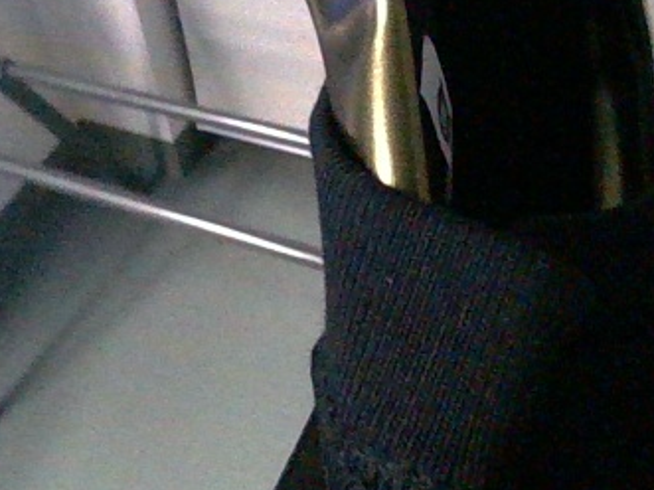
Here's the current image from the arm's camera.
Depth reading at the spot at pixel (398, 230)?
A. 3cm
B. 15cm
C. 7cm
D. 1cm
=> C
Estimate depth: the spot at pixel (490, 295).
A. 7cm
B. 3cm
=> A
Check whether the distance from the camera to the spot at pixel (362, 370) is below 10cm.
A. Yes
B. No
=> A
